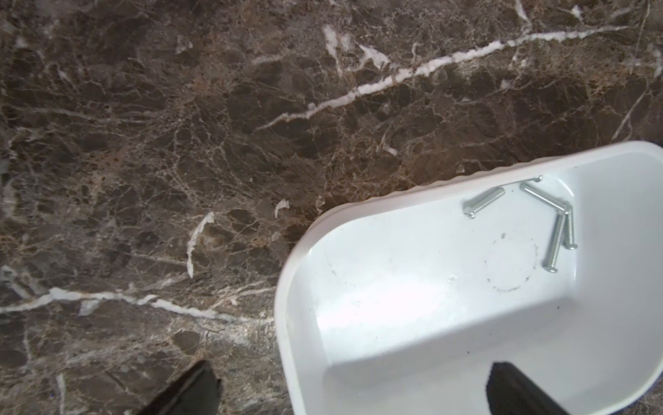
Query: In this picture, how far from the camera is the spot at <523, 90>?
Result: 0.201 m.
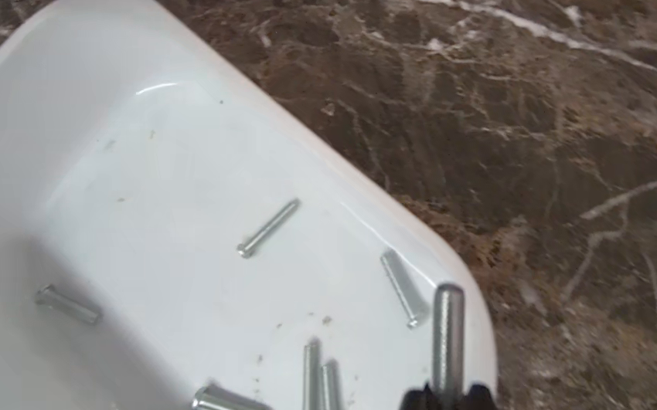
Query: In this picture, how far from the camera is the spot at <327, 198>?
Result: 0.260 m.
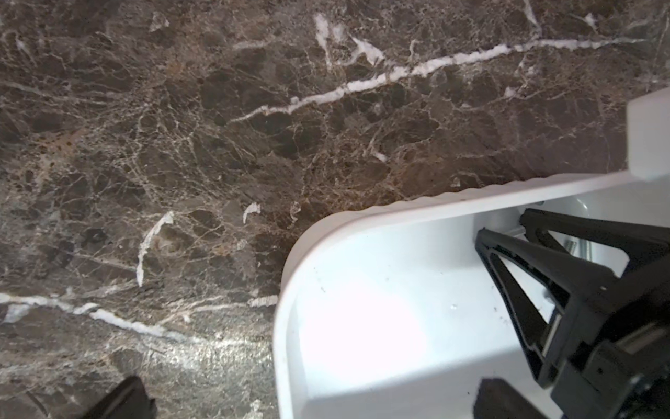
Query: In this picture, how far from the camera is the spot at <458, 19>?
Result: 0.211 m.
